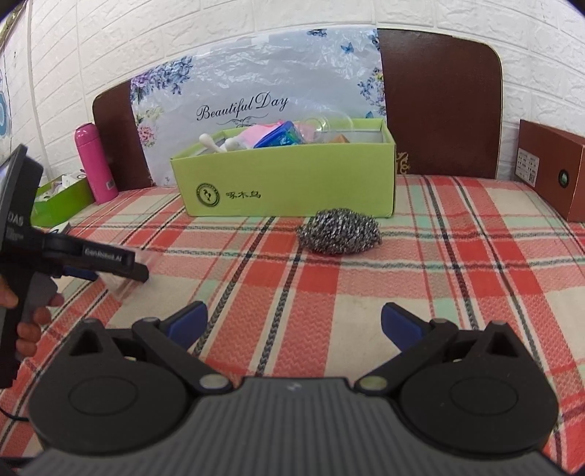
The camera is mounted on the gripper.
Input: How far away from the viewer does the lime-green box located at (293,187) sit? Tell me briefly.
Output: About 31 centimetres.
Input: In terms of distance to the camera, which is greater: the surface at (388,211) or the steel wool scourer located at (340,233)? Answer in a sentence.
Output: That would be the surface at (388,211).
Input: need distance the lime-green box located at (293,187) to the steel wool scourer located at (340,233)
Answer in a sentence.
Output: The distance is about 10 centimetres.
Input: What's the distance between the surface at (141,424) and the surface at (388,211)? Answer in a sentence.
Output: That's roughly 30 centimetres.
Input: The surface at (389,424) further away than the surface at (313,188)?
Output: no
